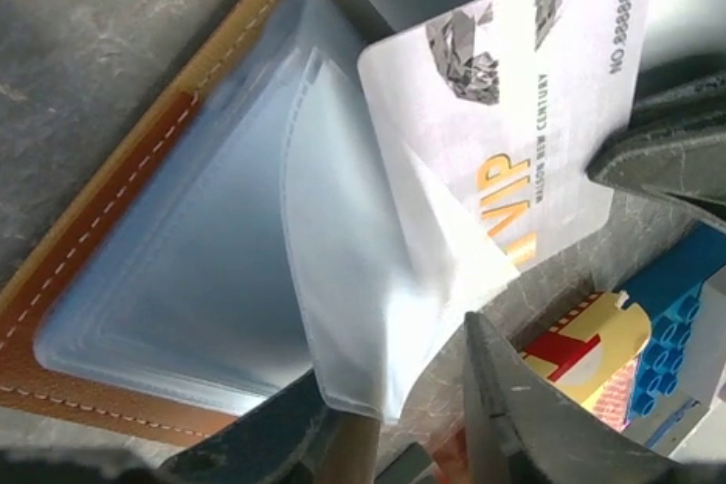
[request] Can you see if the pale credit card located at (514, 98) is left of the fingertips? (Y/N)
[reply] N
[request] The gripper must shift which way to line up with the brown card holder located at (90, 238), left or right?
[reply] Left
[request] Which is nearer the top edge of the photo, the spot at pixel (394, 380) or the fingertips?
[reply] The fingertips
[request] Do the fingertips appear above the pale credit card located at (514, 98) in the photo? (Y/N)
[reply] N
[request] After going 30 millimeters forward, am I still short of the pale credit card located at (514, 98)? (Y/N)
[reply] N
